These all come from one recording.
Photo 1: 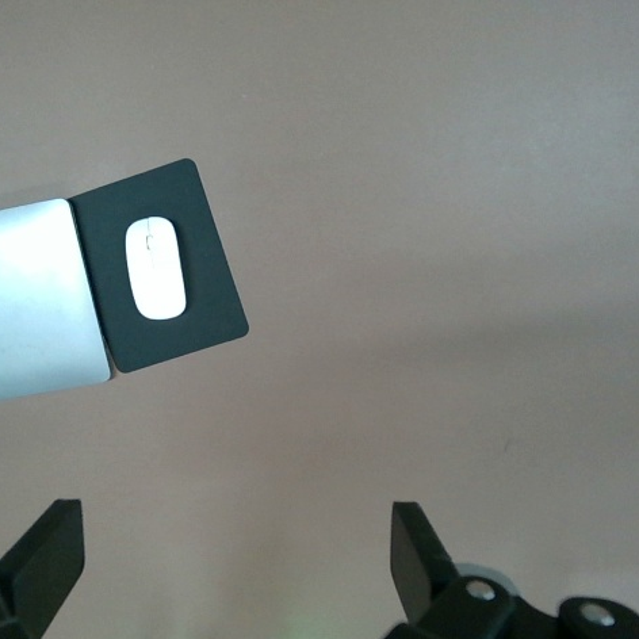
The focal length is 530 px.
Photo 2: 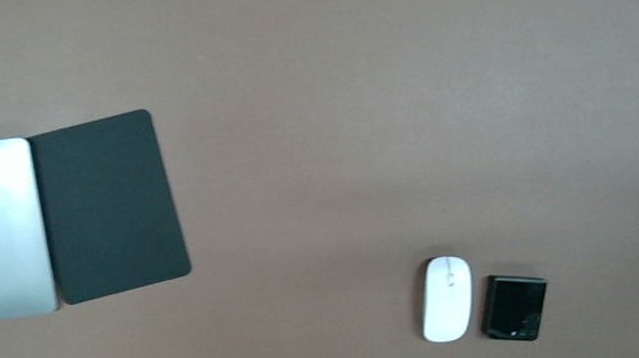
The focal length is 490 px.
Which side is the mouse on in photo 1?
left
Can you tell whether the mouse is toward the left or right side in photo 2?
right
